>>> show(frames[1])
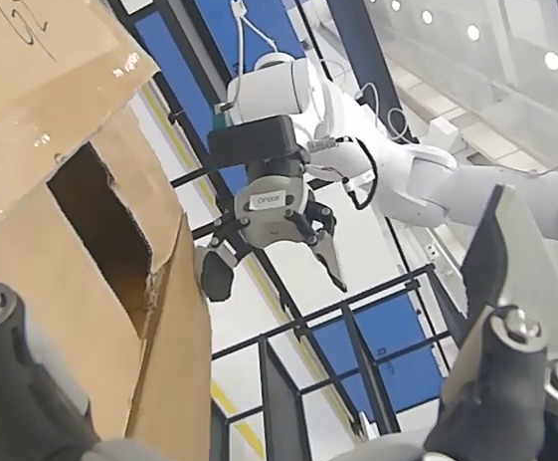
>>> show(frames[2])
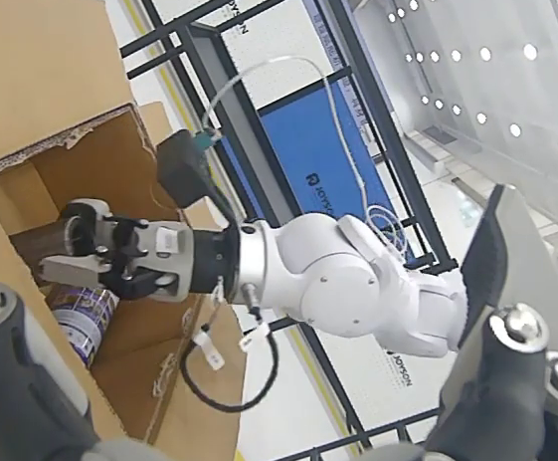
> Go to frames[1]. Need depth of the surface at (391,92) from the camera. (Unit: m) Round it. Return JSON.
{"answer_m": 1.0}
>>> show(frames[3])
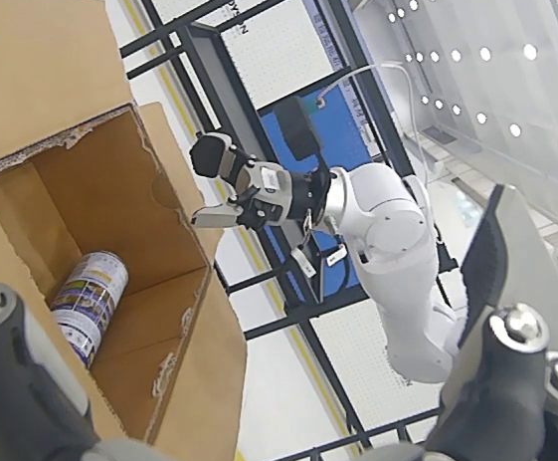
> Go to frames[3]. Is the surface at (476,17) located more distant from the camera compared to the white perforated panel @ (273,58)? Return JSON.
{"answer": true}
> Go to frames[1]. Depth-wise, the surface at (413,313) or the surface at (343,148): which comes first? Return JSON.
{"answer": "surface at (343,148)"}
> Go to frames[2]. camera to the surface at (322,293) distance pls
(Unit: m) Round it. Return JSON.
{"answer_m": 0.4}
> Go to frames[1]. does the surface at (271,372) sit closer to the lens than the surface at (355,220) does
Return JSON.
{"answer": true}
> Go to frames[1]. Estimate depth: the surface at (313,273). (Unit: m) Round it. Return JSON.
{"answer_m": 3.7}
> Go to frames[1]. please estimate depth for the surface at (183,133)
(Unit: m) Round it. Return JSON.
{"answer_m": 3.3}
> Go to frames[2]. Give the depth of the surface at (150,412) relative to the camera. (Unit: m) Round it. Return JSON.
{"answer_m": 0.4}
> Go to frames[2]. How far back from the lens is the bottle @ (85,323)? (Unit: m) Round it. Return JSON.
{"answer_m": 0.5}
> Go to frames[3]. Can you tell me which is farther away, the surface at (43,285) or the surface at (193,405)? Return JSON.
{"answer": "surface at (43,285)"}
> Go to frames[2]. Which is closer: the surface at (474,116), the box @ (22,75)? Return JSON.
{"answer": "box @ (22,75)"}
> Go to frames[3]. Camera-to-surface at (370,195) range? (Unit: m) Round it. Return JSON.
{"answer_m": 0.6}
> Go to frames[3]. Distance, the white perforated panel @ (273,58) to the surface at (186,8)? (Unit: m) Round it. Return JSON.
{"answer_m": 0.7}
